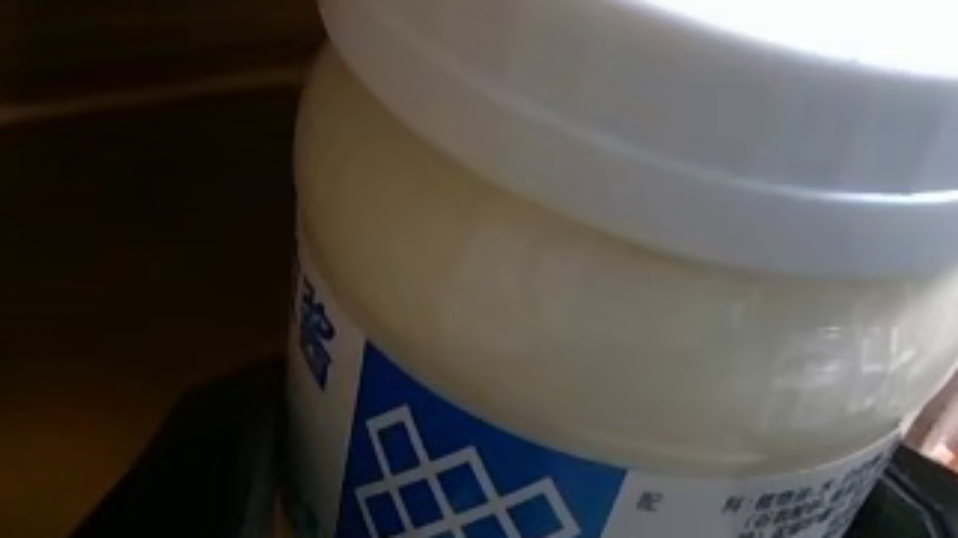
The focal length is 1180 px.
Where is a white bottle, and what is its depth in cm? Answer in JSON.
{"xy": [724, 37], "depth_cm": 5.5}
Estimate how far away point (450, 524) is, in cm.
8.1
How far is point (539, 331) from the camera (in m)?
0.068
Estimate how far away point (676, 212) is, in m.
0.060
